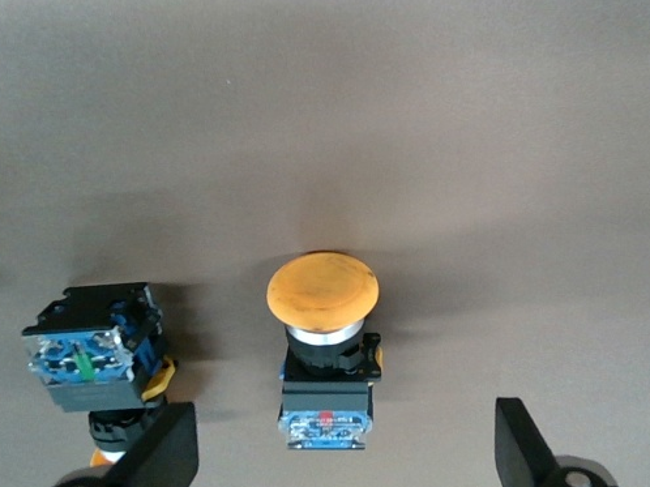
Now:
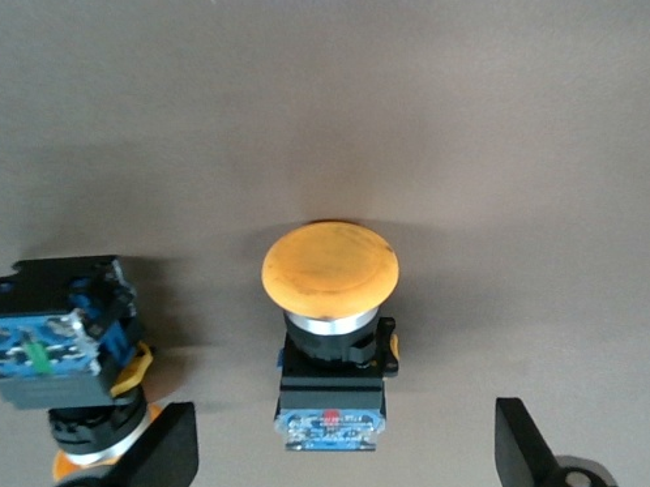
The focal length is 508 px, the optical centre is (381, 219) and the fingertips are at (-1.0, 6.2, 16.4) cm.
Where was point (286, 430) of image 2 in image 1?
[288, 430]
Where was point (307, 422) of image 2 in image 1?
[305, 423]
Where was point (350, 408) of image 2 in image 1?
[341, 410]
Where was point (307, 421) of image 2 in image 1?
[305, 421]
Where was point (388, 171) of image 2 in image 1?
[370, 210]
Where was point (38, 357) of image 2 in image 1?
[85, 366]
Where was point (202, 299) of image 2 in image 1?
[218, 319]
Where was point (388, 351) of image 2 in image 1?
[373, 361]
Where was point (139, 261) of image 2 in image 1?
[165, 287]
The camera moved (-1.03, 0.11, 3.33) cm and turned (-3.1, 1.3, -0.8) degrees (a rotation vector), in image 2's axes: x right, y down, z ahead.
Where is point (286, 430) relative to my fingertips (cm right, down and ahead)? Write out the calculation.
Same point in image 1: (288, 430)
Lens distortion: small
With the camera's turn undone = (288, 430) rotated by (3.1, -1.3, 0.8) degrees = (275, 398)
Parallax in y = 398 - 430 = -32 px
Pixels from centre = 398 - 219 = 179 px
Depth = (focal length * move down - pixels from centre * move ahead) / parallax = (508 * 0.11 - 179 * 3.33) / (-32) = (55.88 - 596.07) / (-32) = -540.19 / (-32) = 16.9 cm
Right of the camera = (x - centre x) * depth / focal length = (286 - 381) * 16.9 / 508 = -3.2 cm
Down from the camera = (y - centre y) * depth / focal length = (430 - 219) * 16.9 / 508 = 7.0 cm
From the fingertips = (right, down, depth) - fingertips = (-3.2, 7.0, 16.9) - (-1.0, 6.2, 16.4) = (-2.2, 0.8, 0.5) cm
Between the fingers? maybe
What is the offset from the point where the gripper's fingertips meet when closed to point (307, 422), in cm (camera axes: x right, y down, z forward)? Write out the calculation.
Same point in image 1: (305, 423)
Lens distortion: small
With the camera's turn undone = (305, 423) rotated by (3.1, -1.3, 0.8) degrees = (292, 391)
Parallax in y = 391 - 422 = -31 px
Pixels from centre = 391 - 219 = 172 px
Depth = (focal length * move down - pixels from centre * move ahead) / parallax = (508 * 0.11 - 172 * 3.33) / (-31) = (55.88 - 572.76) / (-31) = -516.88 / (-31) = 16.7 cm
Right of the camera = (x - centre x) * depth / focal length = (307 - 381) * 16.7 / 508 = -2.4 cm
Down from the camera = (y - centre y) * depth / focal length = (422 - 219) * 16.7 / 508 = 6.7 cm
From the fingertips = (right, down, depth) - fingertips = (-2.4, 6.7, 16.7) - (-1.0, 6.2, 16.4) = (-1.4, 0.5, 0.3) cm
Between the fingers? yes
